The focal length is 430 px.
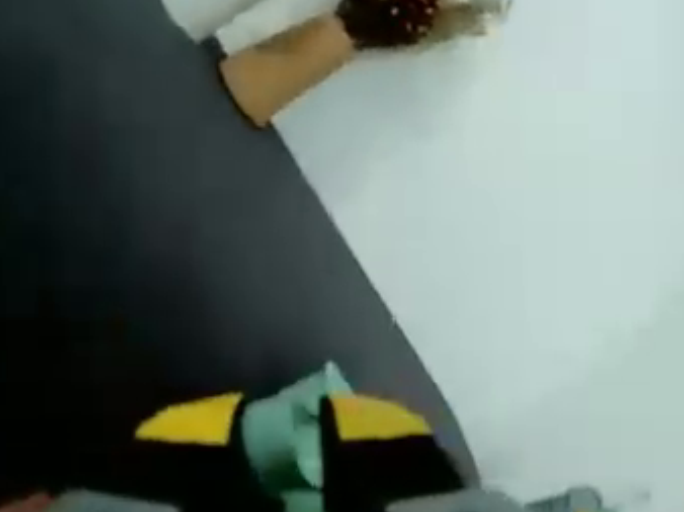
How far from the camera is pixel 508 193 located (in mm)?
691

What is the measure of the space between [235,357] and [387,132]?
500 mm

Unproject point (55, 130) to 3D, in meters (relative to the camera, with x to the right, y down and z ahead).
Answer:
(-0.104, -0.043, 0.125)

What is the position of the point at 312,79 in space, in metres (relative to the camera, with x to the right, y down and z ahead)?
(-0.029, -0.189, 0.432)

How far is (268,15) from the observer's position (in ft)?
1.672

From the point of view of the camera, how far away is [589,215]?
741 millimetres

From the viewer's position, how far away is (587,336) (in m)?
0.921

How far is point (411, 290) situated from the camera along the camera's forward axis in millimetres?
765

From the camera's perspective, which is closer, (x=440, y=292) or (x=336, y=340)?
(x=336, y=340)

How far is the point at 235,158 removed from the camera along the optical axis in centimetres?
33.5

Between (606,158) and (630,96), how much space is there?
5.15 inches

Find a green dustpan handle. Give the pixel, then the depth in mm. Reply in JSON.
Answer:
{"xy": [300, 480], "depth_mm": 100}

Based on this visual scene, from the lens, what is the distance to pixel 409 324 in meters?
0.805

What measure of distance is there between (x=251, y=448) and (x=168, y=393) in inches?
1.79

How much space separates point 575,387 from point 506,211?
1.863 feet

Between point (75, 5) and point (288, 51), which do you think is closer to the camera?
point (75, 5)

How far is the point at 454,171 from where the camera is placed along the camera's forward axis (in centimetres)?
65.9

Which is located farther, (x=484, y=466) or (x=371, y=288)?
(x=484, y=466)
